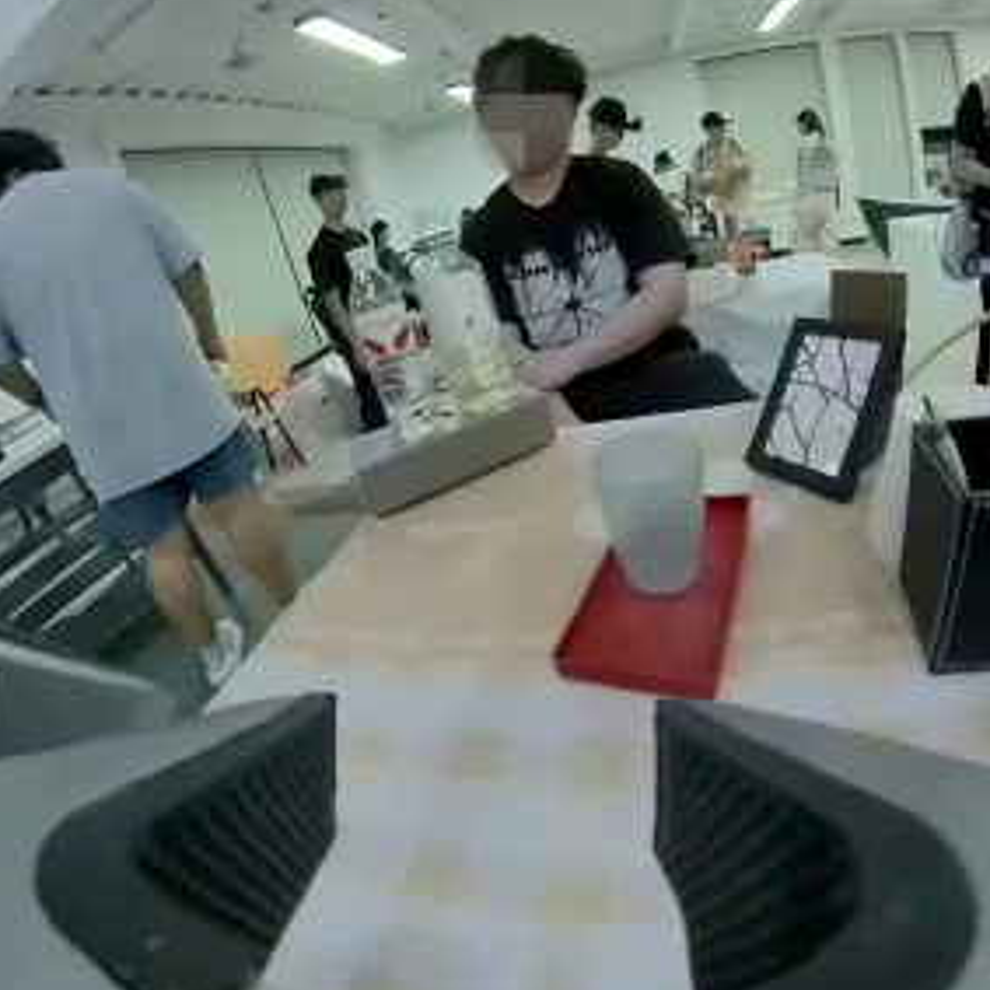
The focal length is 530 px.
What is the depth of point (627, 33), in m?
4.015
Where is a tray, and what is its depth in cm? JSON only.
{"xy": [634, 641], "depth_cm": 32.1}
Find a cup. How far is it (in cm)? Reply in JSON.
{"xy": [648, 477], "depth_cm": 34.7}
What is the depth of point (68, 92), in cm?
235.0
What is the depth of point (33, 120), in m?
2.189
